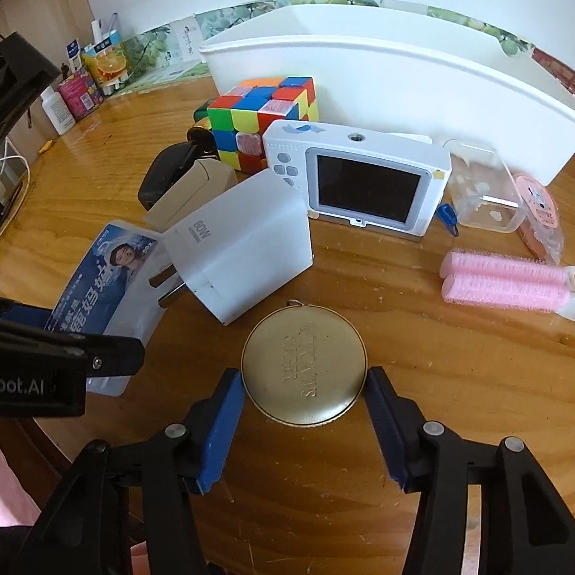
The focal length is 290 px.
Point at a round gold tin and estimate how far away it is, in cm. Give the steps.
Pixel: (304, 365)
Endpoints: (243, 349), (364, 382)
Span in the image = sqrt((364 - 243)**2 + (382 - 349)**2) = 125 px
Physical span ~ 5.1 cm
Depth = focal length * physical span / span in the image = 290 * 5.1 / 125 = 11.8 cm
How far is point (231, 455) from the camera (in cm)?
11.4
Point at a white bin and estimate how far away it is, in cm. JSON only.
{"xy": [394, 80], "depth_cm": 13.9}
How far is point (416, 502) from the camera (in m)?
0.098
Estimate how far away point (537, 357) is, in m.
0.119
